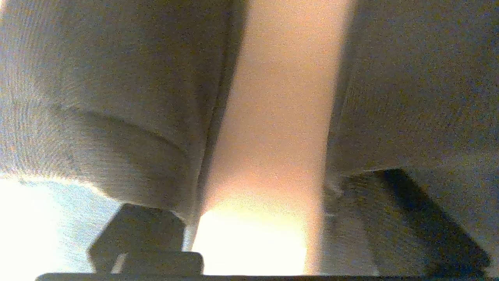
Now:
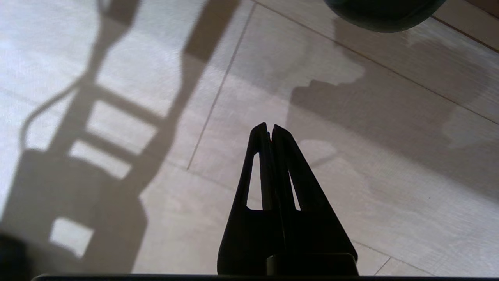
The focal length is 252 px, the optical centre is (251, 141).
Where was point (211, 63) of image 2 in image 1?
out of view
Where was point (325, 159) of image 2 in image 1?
out of view
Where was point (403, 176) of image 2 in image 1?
out of view
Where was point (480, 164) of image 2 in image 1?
out of view
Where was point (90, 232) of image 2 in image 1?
out of view
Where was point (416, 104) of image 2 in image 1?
out of view
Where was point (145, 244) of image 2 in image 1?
out of view
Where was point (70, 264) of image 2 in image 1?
out of view
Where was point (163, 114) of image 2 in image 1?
out of view
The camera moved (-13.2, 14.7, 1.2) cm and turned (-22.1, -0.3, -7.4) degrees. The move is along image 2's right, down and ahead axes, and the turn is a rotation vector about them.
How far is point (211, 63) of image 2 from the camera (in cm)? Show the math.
Match in image 1: out of view, so can't triangulate
Depth by eye ~ 24.5 cm
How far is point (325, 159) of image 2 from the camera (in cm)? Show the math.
Match in image 1: out of view, so can't triangulate
Depth by eye ~ 27.0 cm
